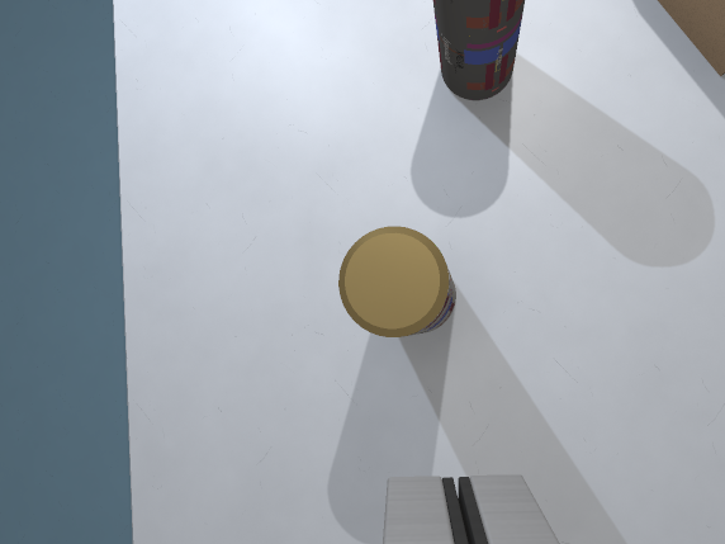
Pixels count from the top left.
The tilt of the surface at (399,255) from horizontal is 0 deg.
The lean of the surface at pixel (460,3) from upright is 0 deg.
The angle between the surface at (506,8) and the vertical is 0 deg.
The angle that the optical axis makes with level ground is 77 deg.
